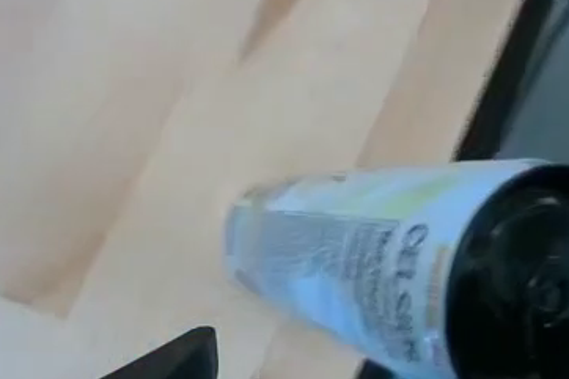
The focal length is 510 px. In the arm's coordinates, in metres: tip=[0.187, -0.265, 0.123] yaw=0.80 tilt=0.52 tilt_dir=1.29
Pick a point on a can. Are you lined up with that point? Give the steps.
Can: at (395, 268)
Spot straight below the gripper: (385, 353)
Error right in the picture ≈ 0.002 m
Error up in the picture ≈ 0.018 m
Picture right, in the arm's axes = (cos(yaw), sin(yaw)) = (cos(0.80), sin(0.80)) = (0.697, 0.717)
Picture up, in the arm's axes = (-sin(yaw), cos(yaw)) = (-0.717, 0.697)
Move = error right * picture right + error up * picture up = 0.002 * (0.697, 0.717) + 0.018 * (-0.717, 0.697) = (-0.012, 0.014) m
New position = tip + move = (0.187, -0.265) + (-0.012, 0.014) = (0.175, -0.251) m
Distance to move = sqrt((-0.012)^2 + 0.014^2) = 0.018 m
Lined up (within 0.02 m)? 0.018 < 0.02, so yes
